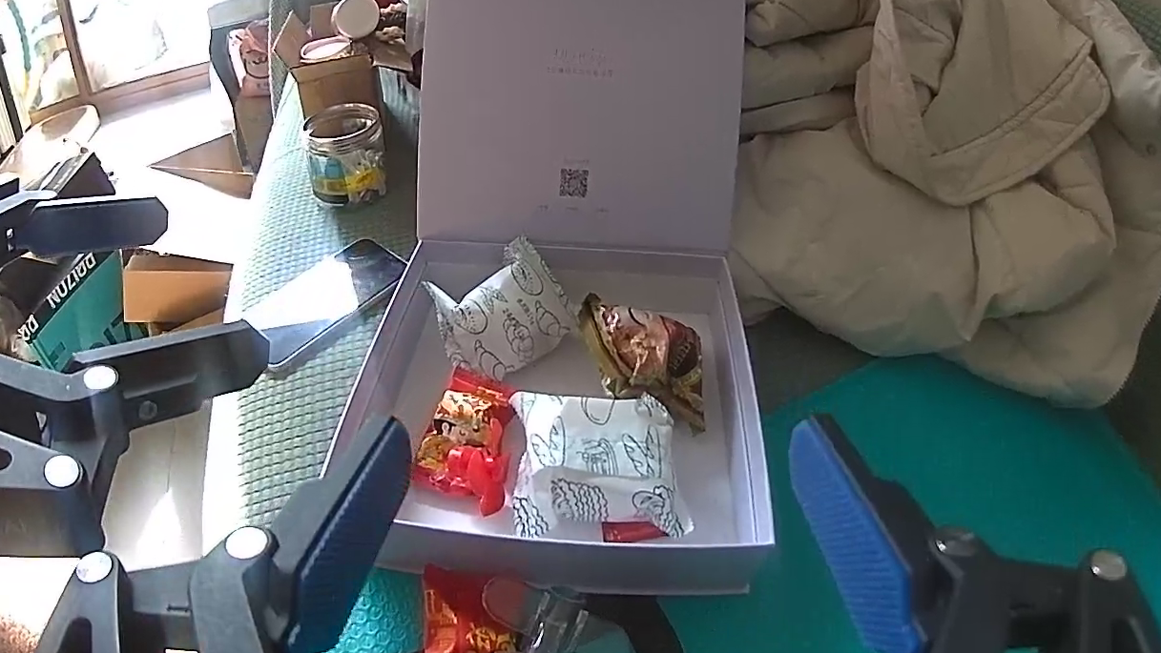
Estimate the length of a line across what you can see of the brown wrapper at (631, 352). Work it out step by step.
True span ≈ 8.4 cm
Edges: (578, 330), (702, 383)
Apparent span = √((702 − 578)² + (383 − 330)²) = 135 px
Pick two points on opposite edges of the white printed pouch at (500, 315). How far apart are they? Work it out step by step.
True span ≈ 8.8 cm
Edges: (442, 345), (561, 285)
Apparent span = √((561 − 442)² + (345 − 285)²) = 133 px
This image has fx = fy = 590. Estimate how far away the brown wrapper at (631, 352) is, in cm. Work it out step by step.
Distance = focal length × true span ÷ apparent span = 590 × 8.4 ÷ 135 = 36.7 cm
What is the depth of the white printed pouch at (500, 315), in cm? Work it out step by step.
Distance = focal length × true span ÷ apparent span = 590 × 8.8 ÷ 133 = 39.0 cm
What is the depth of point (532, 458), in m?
0.287
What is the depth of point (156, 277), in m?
0.619
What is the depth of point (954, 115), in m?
0.372
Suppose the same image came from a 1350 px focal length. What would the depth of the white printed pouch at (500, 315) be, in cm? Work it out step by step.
Distance = focal length × true span ÷ apparent span = 1350 × 8.8 ÷ 133 = 89.3 cm
